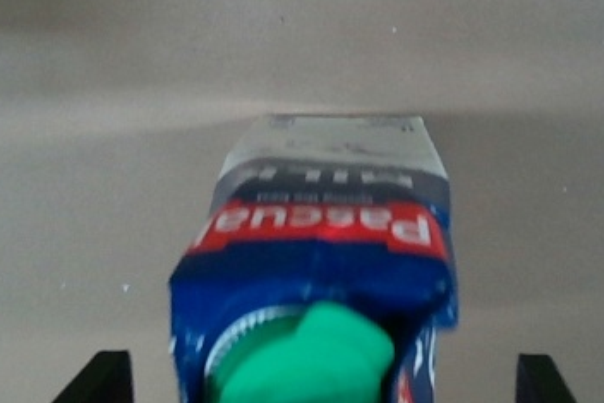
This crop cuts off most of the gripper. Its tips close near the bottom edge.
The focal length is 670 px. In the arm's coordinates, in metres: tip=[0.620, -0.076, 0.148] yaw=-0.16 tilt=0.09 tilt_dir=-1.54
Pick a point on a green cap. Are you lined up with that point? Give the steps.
Green cap: at (294, 393)
Spot straight below the gripper: (323, 394)
Offset right in the image: about -0.001 m
Offset up in the image: about 0.027 m
Image right, in the arm's axes = (cos(yaw), sin(yaw)) = (cos(-0.16), sin(-0.16)) = (0.987, -0.159)
Image up, in the arm's axes = (-sin(yaw), cos(yaw)) = (0.159, 0.987)
Move = offset right * image right + offset up * image up = -0.001 * (0.987, -0.159) + 0.027 * (0.159, 0.987) = (0.003, 0.027) m
Target = tip + move = (0.620, -0.076) + (0.003, 0.027) = (0.623, -0.049) m
Length of the move = sqrt(0.003^2 + 0.027^2) = 0.027 m
Lined up (within 0.02 m)? 0.027 >= 0.02, so no
